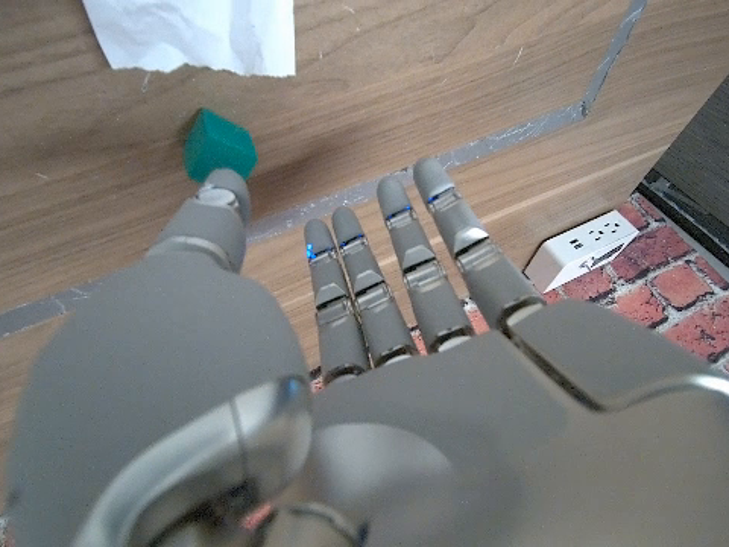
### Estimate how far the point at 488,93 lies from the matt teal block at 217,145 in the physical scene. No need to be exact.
19 cm

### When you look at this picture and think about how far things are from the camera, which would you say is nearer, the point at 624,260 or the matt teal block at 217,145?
the matt teal block at 217,145

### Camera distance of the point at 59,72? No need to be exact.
13 cm

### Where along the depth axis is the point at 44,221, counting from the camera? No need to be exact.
17 cm

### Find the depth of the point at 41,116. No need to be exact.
14 cm

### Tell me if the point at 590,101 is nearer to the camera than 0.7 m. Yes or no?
yes

